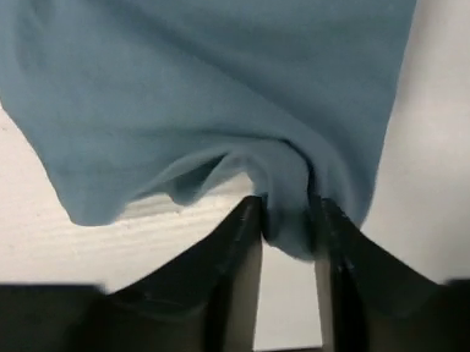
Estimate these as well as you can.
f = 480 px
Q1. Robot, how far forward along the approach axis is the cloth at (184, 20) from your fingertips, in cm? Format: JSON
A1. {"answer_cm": 10.0}

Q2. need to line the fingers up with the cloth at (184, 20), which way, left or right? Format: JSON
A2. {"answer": "left"}

